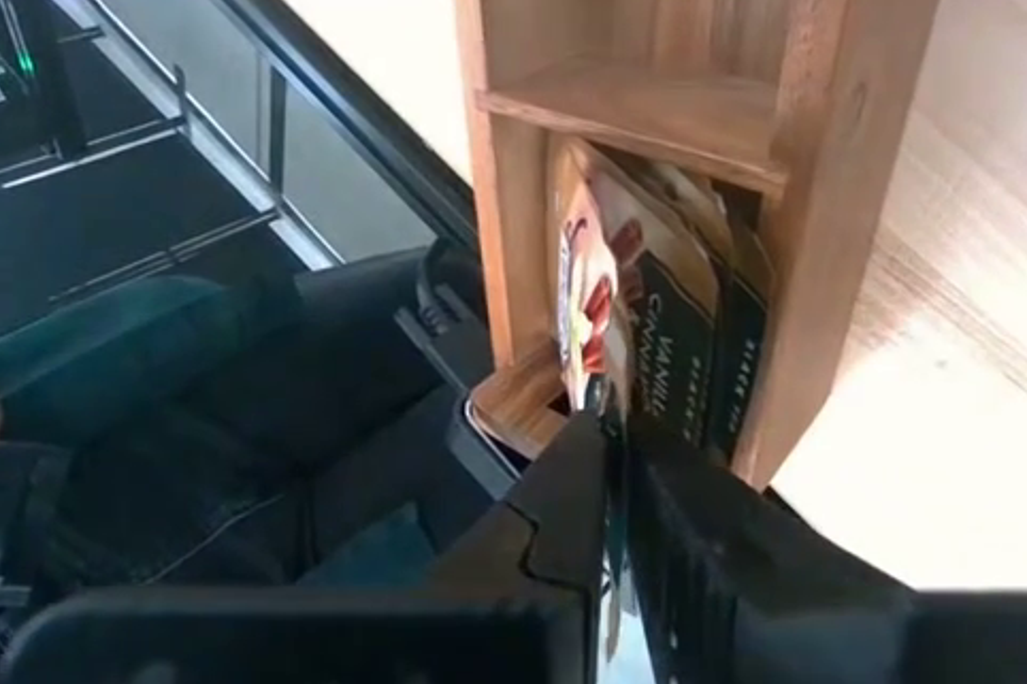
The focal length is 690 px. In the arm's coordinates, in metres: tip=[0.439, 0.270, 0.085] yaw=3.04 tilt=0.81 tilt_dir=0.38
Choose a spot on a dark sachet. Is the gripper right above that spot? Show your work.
Dark sachet: at (697, 376)
Where the gripper would land: (712, 360)
Gap right in the image ≈ -0.002 m
Gap up in the image ≈ -0.004 m
Image right, in the arm's axes = (cos(yaw), sin(yaw)) = (cos(3.04), sin(3.04)) = (-0.995, 0.101)
Image up, in the arm's axes = (-sin(yaw), cos(yaw)) = (-0.101, -0.995)
Move = gap right × image right + gap up × image up = -0.002 × (-0.995, 0.101) + (-0.004) × (-0.101, -0.995) = (0.002, 0.004) m
Target = tip + move = (0.439, 0.270) + (0.002, 0.004) = (0.441, 0.274) m
Distance to move = √(0.002² + 0.004²) = 0.004 m
Lined up (within 0.02 m)? 0.004 < 0.02, so yes
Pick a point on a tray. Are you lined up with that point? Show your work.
Tray: at (814, 194)
Where the gripper would land: (712, 360)
Gap right in the image ≈ 0.005 m
Gap up in the image ≈ 0.030 m
Image right, in the arm's axes = (cos(yaw), sin(yaw)) = (cos(3.04), sin(3.04)) = (-0.995, 0.101)
Image up, in the arm's axes = (-sin(yaw), cos(yaw)) = (-0.101, -0.995)
Move = gap right × image right + gap up × image up = 0.005 × (-0.995, 0.101) + 0.030 × (-0.101, -0.995) = (-0.008, -0.029) m
Target = tip + move = (0.439, 0.270) + (-0.008, -0.029) = (0.431, 0.241) m
Distance to move = √((-0.008)² + (-0.029)²) = 0.030 m
Lined up (within 0.02 m)? 0.030 ≥ 0.02, so no
